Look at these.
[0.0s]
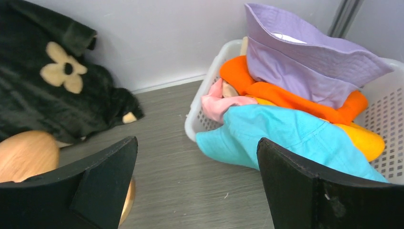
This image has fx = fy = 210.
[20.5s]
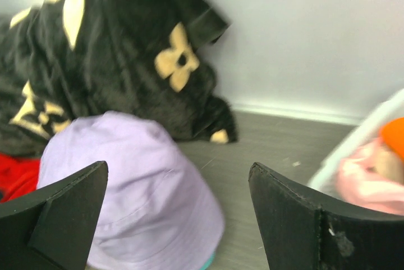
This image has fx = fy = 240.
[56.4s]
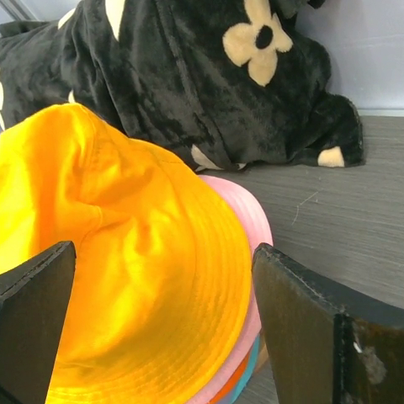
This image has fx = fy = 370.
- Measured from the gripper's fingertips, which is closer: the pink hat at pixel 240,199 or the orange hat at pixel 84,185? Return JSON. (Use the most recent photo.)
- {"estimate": "orange hat"}
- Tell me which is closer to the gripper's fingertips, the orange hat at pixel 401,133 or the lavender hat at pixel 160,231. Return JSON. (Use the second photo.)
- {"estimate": "lavender hat"}
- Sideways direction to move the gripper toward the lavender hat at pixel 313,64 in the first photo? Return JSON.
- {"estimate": "right"}
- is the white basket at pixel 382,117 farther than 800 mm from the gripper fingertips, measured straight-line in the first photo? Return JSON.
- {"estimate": false}
